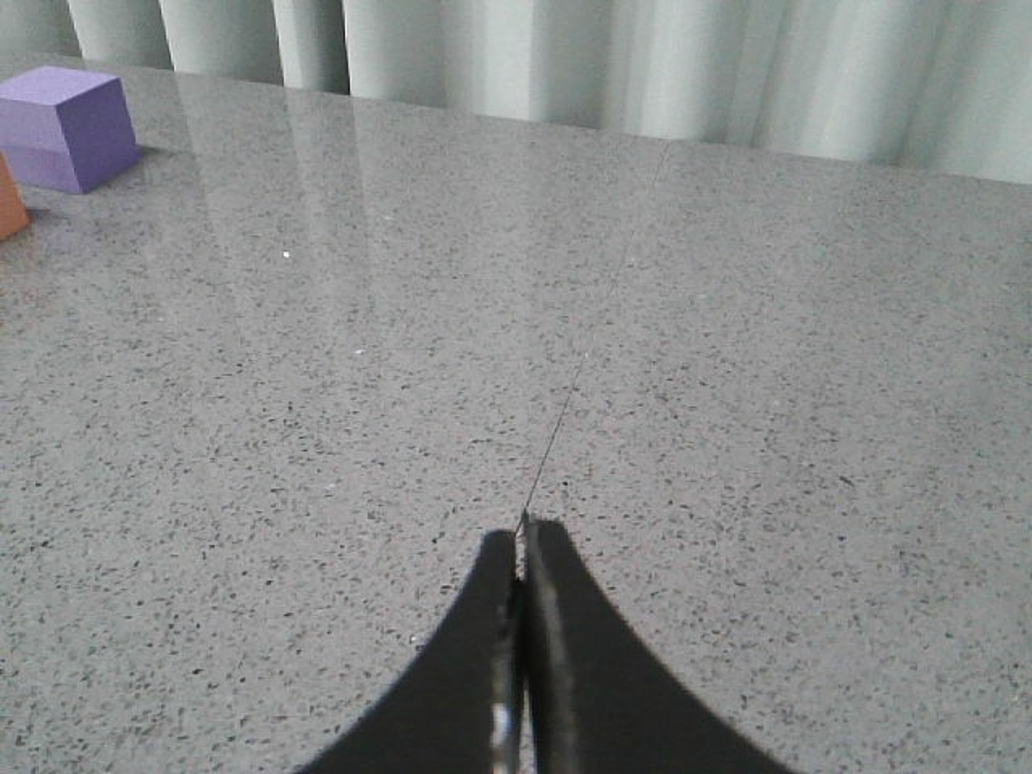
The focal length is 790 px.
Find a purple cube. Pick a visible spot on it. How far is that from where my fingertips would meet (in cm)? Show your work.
Where the fingertips would meet: pixel (531, 586), depth ≈ 11.7 cm
Purple cube: pixel (66, 129), depth ≈ 50.4 cm
Forward = object depth - fingertip depth = 50.4 - 11.7 = 38.7 cm
Right of the fingertips ≈ -28.2 cm
Down from the fingertips ≈ -18.2 cm
Distance = √(forward² + right² + down²) = √(38.7² + (-28.2)² + (-18.2)²) = 51.2 cm
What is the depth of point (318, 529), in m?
0.30
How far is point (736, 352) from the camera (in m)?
0.41
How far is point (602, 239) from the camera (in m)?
0.50
